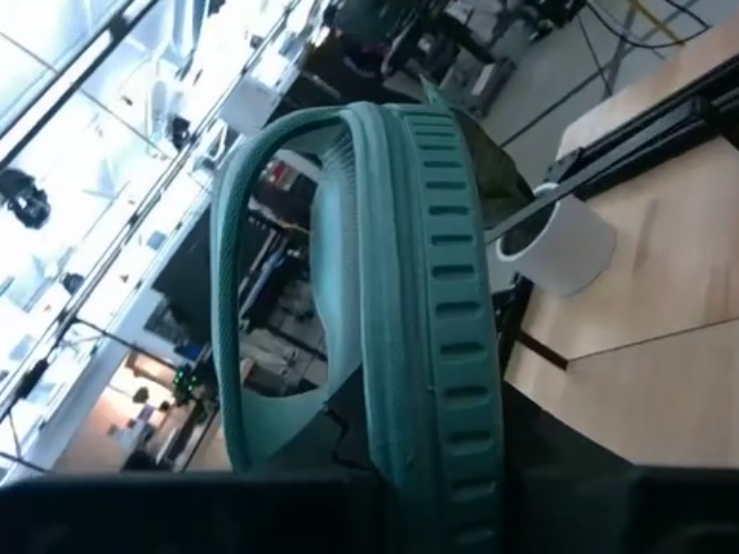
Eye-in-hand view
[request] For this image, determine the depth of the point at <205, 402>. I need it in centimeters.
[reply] 302.4
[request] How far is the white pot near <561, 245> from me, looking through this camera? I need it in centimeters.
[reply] 47.8
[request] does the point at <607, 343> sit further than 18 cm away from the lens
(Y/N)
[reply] Y
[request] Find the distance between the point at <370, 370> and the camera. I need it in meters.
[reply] 0.069
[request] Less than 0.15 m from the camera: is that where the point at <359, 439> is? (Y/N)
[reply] Y
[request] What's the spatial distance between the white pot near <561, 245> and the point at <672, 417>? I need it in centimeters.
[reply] 20.7
